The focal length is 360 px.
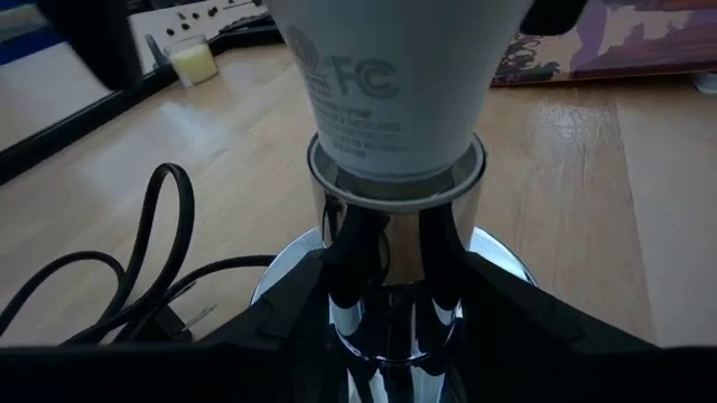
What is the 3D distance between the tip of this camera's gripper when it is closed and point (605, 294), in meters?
0.087

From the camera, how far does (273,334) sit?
6.0cm

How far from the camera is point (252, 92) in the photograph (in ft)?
1.231

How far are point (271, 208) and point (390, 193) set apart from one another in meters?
0.155

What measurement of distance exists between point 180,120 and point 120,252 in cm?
18.7

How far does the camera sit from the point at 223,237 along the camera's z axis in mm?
204

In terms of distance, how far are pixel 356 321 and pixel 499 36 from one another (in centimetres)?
7.0

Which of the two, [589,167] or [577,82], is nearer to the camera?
[589,167]

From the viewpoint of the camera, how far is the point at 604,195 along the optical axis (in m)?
0.170

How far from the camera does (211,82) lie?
1.418 ft

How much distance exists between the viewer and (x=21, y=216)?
274 millimetres

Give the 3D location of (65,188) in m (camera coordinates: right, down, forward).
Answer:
(-0.244, -0.013, 0.296)

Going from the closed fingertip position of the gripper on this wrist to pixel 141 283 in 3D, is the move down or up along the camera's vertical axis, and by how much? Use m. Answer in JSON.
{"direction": "down", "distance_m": 0.023}

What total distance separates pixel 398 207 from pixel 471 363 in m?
0.048

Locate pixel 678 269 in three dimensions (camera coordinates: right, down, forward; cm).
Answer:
(12.0, 2.4, 13.6)

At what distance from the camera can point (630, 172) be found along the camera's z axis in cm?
17.7

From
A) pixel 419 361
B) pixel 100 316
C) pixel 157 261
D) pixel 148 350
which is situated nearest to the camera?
pixel 148 350

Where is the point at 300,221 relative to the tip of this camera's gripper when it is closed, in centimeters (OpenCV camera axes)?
(-4.3, -1.0, 9.2)

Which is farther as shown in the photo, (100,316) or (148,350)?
(100,316)

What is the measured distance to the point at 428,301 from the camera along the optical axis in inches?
3.48

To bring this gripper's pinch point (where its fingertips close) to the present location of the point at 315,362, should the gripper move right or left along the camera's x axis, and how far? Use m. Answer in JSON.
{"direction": "left", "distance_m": 0.020}

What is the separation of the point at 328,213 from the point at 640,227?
0.145 metres

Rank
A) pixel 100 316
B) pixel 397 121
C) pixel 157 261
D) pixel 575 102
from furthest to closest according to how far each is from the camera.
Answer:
pixel 575 102 → pixel 157 261 → pixel 100 316 → pixel 397 121

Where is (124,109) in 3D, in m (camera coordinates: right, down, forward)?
(-0.276, -0.112, 0.420)

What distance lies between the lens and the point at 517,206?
176 millimetres

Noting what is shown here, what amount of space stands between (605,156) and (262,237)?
0.615 ft

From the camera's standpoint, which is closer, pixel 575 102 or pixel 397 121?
pixel 397 121
